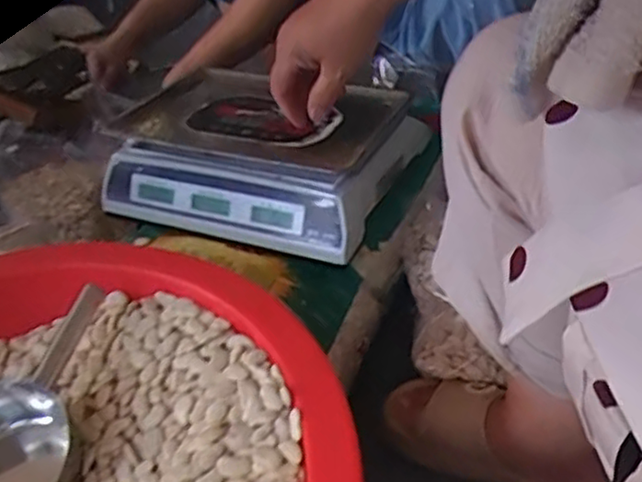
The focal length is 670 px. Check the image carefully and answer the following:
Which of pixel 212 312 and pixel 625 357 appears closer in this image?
pixel 625 357

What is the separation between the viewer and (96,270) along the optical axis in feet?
2.190

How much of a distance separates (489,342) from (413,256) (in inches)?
10.16

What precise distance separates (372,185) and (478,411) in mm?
278

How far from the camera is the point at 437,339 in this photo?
2.506ft

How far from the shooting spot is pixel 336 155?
73.1 cm

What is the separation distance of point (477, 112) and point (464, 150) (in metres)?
0.031

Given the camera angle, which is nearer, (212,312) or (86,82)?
(212,312)

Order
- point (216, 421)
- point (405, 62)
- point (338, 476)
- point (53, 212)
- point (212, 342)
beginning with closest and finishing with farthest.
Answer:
point (338, 476)
point (216, 421)
point (212, 342)
point (53, 212)
point (405, 62)

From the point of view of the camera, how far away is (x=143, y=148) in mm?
795

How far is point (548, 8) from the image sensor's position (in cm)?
26.7

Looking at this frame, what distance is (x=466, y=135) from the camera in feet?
1.657

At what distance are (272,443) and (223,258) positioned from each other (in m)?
0.316

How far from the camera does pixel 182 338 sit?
60.8cm

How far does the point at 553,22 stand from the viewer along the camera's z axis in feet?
0.876

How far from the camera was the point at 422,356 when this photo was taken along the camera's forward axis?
2.490 ft

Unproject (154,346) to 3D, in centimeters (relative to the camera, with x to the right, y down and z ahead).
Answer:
(-15.3, 9.7, 61.6)

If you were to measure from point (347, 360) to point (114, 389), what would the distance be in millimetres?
265

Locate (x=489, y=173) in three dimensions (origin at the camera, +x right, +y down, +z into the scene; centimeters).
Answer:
(12.7, -5.1, 50.3)

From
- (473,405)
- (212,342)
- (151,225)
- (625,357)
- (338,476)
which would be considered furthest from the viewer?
(151,225)

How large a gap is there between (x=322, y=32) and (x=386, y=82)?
69.7 cm

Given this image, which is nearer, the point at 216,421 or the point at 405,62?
the point at 216,421

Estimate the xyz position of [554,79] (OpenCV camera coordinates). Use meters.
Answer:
(0.095, -0.066, 0.274)
